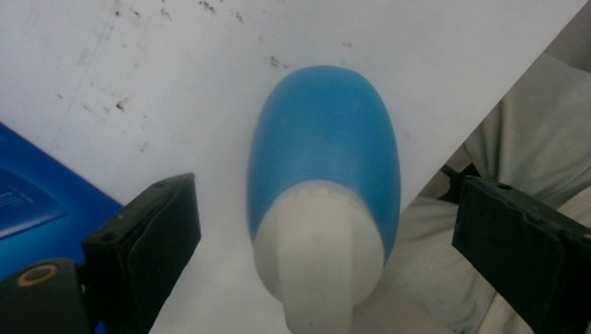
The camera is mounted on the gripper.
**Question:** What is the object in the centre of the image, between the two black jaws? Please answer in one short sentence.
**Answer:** It is a blue bottle with a white pump or spray top.

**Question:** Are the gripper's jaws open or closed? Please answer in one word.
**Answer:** Open.

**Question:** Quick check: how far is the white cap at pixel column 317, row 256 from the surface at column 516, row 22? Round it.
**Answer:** about 0.26 metres

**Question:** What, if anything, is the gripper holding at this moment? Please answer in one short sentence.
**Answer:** The gripper does not appear to be holding anything.

